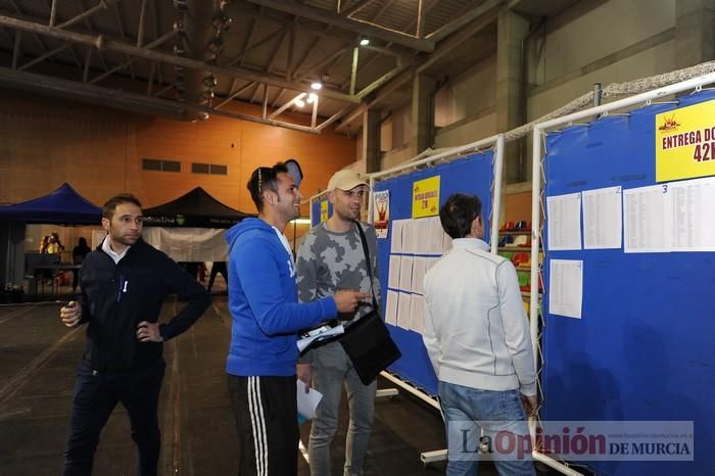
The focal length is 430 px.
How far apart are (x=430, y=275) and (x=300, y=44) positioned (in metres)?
10.6

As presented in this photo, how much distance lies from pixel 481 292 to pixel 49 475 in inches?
111

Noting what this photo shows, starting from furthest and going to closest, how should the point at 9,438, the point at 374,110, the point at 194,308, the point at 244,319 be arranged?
the point at 374,110
the point at 9,438
the point at 194,308
the point at 244,319

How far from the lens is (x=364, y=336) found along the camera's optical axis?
2.04 meters

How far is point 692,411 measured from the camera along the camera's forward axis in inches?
68.2

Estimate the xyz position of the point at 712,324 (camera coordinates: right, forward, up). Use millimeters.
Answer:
(1363, 1657, -331)

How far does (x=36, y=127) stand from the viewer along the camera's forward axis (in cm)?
1305

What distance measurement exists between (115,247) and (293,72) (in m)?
11.3

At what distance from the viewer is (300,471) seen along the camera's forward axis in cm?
274

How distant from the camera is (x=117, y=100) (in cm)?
1139

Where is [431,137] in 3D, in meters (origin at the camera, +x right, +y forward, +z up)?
(2.05, 11.95, 2.78)

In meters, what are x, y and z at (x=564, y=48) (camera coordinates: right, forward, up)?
(3.86, 8.05, 3.53)

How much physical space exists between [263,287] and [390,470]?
76.4 inches

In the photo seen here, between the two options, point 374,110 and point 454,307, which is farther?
point 374,110

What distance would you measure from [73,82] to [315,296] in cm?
1171

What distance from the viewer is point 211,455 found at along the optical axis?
2.89m

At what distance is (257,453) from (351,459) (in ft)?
3.30

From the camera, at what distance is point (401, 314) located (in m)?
3.59

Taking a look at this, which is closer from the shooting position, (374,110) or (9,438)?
(9,438)

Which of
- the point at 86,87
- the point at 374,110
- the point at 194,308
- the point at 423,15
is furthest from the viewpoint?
the point at 374,110

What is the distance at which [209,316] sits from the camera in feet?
28.4

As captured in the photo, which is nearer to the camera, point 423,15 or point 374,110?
point 423,15

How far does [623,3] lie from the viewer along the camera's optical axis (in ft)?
22.5
